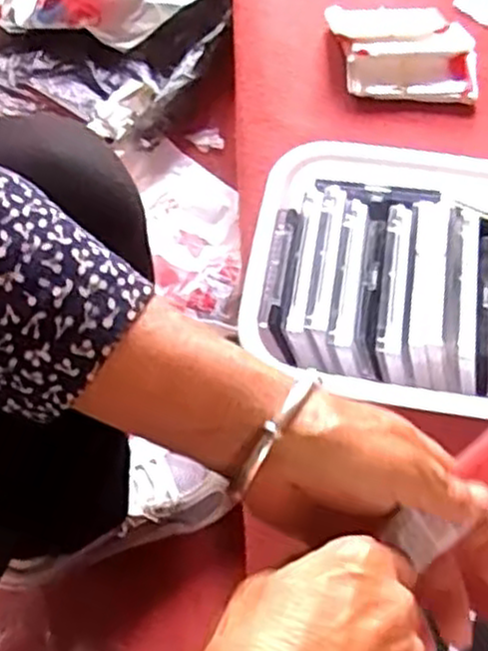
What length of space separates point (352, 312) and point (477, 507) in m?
0.207

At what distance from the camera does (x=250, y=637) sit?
263mm

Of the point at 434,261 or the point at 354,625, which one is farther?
the point at 434,261

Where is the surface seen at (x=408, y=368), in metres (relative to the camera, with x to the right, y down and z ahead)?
(0.116, 0.030, 0.521)

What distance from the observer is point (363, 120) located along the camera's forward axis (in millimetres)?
709

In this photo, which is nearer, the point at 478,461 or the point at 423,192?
the point at 478,461

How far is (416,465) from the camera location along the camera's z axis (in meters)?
0.312

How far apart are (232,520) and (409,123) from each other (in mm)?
410

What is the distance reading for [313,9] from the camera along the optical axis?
2.518 ft

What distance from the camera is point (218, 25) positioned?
3.071 ft

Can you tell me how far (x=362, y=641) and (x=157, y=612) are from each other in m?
0.458

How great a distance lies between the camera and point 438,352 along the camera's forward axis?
51.4 cm

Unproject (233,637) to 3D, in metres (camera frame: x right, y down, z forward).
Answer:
(-0.003, 0.106, 0.266)

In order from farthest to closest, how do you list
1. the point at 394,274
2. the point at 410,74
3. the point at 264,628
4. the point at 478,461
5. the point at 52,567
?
the point at 410,74
the point at 52,567
the point at 394,274
the point at 478,461
the point at 264,628

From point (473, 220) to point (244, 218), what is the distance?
228 millimetres

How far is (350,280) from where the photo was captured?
52.6 cm

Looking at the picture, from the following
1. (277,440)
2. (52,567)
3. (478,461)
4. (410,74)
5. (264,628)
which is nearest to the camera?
(264,628)

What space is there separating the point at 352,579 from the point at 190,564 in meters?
0.449

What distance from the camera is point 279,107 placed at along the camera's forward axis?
721 millimetres

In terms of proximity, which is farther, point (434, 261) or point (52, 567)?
point (52, 567)

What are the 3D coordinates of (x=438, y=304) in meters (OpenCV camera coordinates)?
(0.138, -0.016, 0.521)

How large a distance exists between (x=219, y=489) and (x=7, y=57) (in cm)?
63.3

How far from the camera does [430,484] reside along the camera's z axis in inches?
12.47
